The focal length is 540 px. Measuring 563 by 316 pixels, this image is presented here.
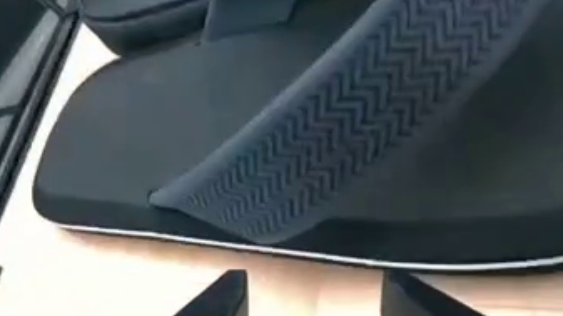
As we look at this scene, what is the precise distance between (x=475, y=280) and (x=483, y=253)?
0.050 feet

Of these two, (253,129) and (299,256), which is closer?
(253,129)

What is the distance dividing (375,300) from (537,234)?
0.047 meters

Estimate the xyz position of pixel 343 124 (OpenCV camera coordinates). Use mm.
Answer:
(13, -7, 114)

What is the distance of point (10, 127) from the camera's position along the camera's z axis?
6.644 feet

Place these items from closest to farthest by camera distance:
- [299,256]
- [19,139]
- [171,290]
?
[299,256], [171,290], [19,139]

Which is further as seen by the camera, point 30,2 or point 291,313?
point 30,2

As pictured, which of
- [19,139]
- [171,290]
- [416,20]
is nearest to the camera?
[416,20]

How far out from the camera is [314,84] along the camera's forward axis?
11.0cm

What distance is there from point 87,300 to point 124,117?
0.074 meters

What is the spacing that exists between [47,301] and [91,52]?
0.146m

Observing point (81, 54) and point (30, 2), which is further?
point (30, 2)

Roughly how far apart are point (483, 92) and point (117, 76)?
0.156 m

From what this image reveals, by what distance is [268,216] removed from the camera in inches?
5.13

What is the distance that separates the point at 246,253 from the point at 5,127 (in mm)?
2153

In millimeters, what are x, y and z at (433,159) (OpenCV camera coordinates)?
(38, 1, 139)

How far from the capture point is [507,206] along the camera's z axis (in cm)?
12.3

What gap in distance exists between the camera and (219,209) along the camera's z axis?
13.2 cm

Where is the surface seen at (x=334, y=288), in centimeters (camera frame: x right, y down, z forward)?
(1.5, 3.8, 15.4)

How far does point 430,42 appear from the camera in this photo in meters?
0.109

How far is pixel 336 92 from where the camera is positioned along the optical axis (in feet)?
0.363

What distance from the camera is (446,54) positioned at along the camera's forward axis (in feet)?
0.359

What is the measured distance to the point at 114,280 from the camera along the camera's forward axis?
0.202 m
